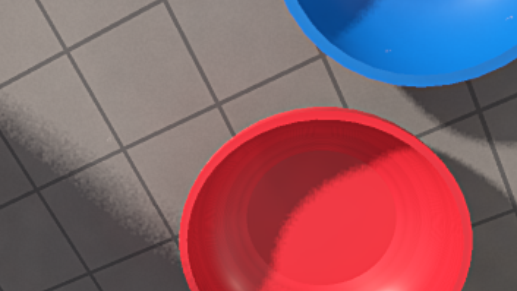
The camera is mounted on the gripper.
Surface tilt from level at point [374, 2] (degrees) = 28
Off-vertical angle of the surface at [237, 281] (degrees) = 48
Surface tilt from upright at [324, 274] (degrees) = 90
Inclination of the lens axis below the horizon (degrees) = 72
